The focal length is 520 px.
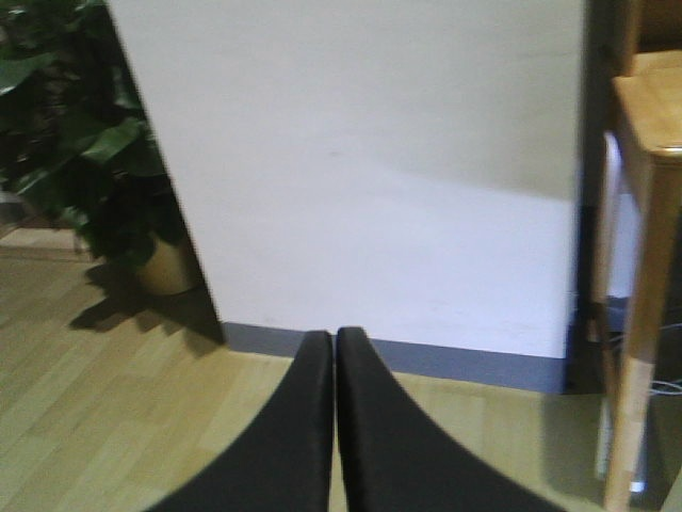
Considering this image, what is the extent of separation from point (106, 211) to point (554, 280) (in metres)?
1.198

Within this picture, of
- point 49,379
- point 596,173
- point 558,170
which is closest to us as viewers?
point 558,170

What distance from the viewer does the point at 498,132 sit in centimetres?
97.2

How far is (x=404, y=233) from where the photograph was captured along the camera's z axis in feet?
3.791

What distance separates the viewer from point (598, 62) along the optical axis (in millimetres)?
973

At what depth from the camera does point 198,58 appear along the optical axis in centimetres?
109.3

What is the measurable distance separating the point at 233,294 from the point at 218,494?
1426 millimetres

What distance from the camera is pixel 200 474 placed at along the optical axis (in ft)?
0.214

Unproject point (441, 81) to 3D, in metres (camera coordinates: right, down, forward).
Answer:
(0.202, -0.274, 0.956)

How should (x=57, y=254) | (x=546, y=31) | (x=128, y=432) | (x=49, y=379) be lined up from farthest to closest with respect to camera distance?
(x=57, y=254), (x=49, y=379), (x=128, y=432), (x=546, y=31)

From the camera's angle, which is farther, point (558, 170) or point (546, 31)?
point (558, 170)

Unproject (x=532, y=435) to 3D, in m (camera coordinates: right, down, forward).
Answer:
(0.448, 0.447, 1.179)

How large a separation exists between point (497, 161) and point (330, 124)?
0.333 metres

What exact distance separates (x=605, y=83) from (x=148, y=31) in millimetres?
892

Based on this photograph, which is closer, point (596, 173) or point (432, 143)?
point (432, 143)

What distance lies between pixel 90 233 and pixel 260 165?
604 millimetres

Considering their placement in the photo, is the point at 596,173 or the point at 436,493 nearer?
the point at 436,493

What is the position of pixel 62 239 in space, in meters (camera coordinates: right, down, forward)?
(-1.163, 0.026, 2.317)

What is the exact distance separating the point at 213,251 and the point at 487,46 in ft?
2.742

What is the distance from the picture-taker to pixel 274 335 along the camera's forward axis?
1.484m

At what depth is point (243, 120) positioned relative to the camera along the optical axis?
1137 mm

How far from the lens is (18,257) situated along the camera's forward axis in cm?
235.7

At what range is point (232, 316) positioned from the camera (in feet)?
4.940
